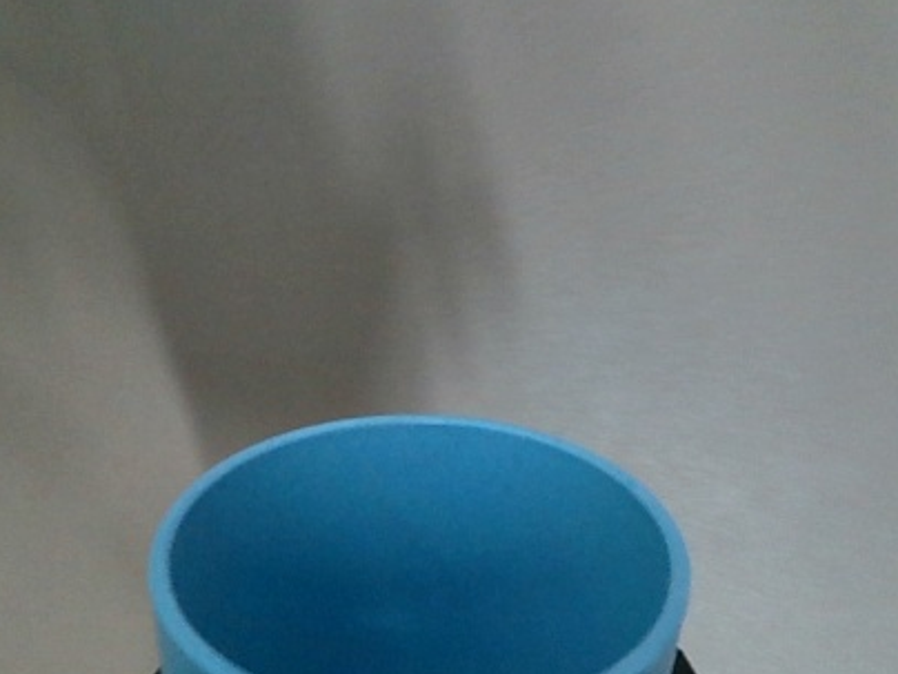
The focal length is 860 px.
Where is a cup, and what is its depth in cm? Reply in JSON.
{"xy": [421, 615], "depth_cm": 16.2}
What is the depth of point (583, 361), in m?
0.260
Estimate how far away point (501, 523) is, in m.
0.153
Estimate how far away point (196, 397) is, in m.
0.255
